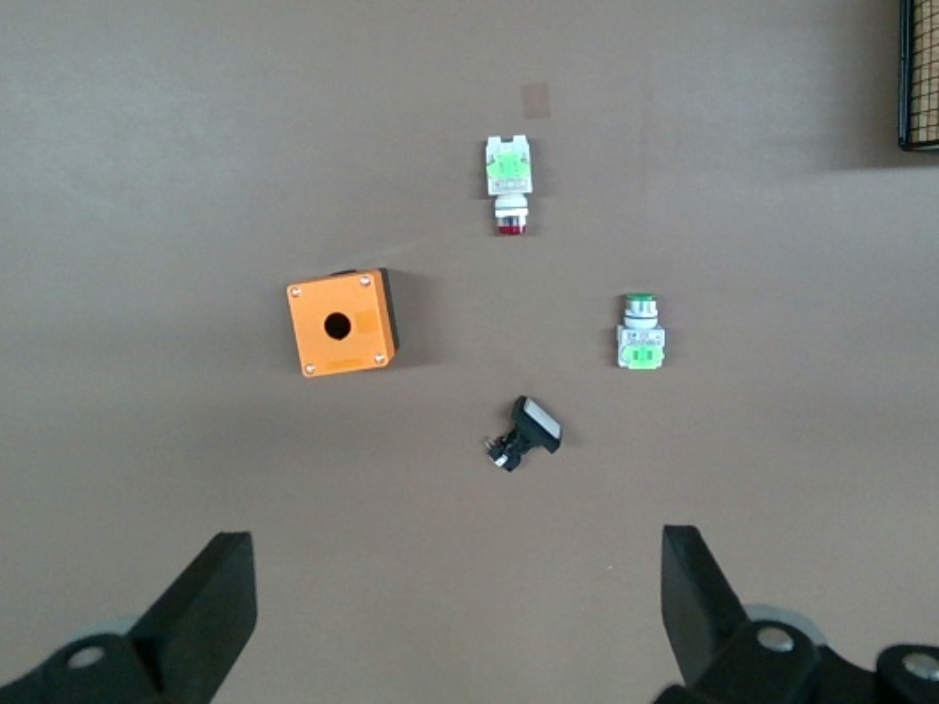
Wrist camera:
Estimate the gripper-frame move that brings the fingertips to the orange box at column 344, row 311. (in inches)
To get to the orange box: 4.8 inches left, 0.2 inches up and 15.7 inches forward.
